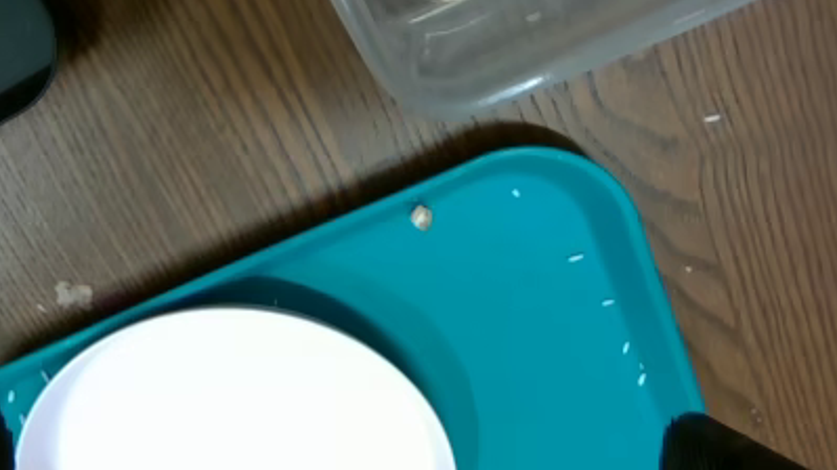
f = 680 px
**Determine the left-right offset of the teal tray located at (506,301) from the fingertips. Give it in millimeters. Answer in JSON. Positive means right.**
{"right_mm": 70}

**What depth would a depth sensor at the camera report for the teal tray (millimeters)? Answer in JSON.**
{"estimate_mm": 283}

